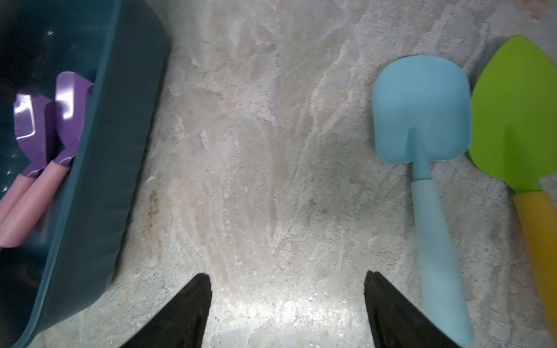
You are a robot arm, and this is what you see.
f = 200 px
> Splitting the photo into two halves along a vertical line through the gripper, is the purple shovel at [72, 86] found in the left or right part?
Left.
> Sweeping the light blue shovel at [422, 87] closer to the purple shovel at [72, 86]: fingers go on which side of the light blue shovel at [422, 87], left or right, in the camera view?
Right.
